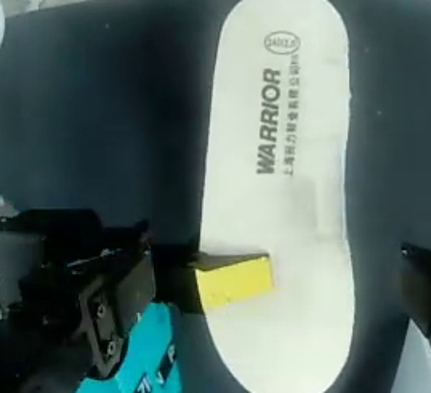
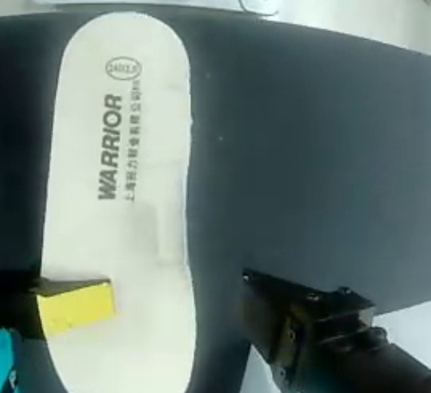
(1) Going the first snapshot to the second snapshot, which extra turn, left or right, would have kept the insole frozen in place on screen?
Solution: left
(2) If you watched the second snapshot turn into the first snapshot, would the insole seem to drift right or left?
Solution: right
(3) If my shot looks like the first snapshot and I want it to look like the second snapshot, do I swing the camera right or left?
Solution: right
